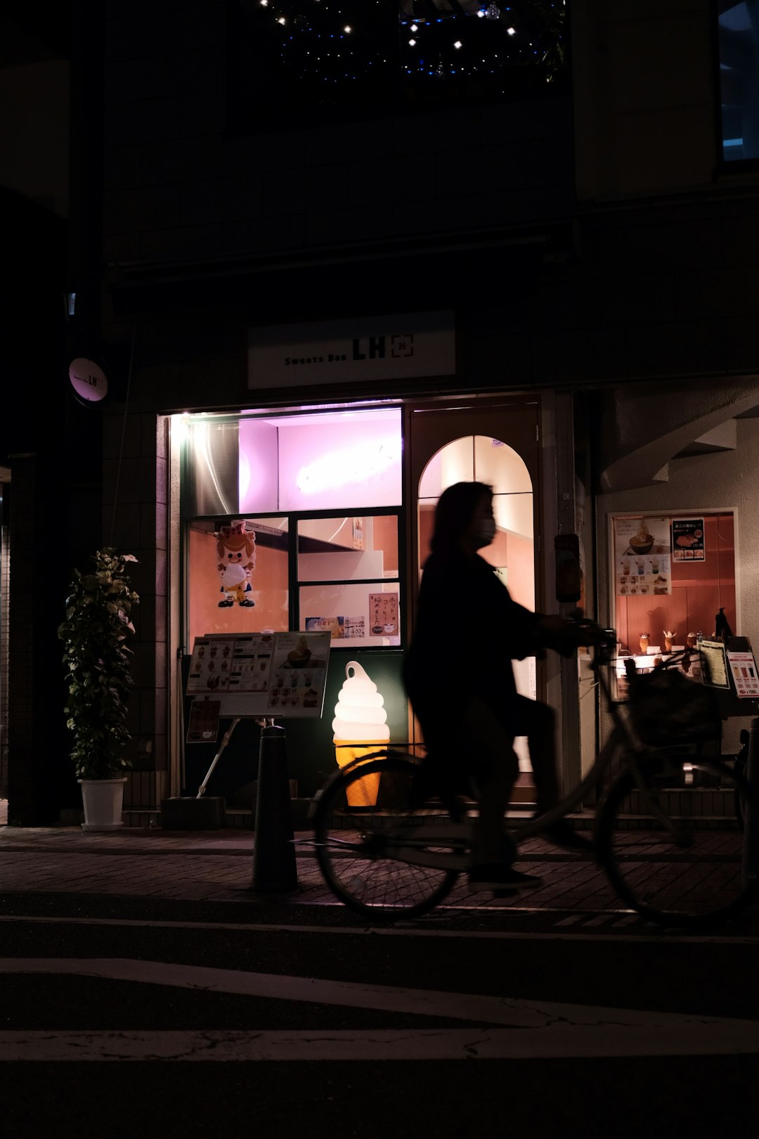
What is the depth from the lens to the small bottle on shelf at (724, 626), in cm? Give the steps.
Edges: (719, 608), (731, 638)
True size across the line of sight ≈ 29.1 cm
Apparent size = √((731 − 719)² + (638 − 608)²) = 32 px
Focal length ≈ 1310 px
Distance = focal length × true size ÷ apparent size = 1310 × 29.1 ÷ 32 = 1191.3 cm
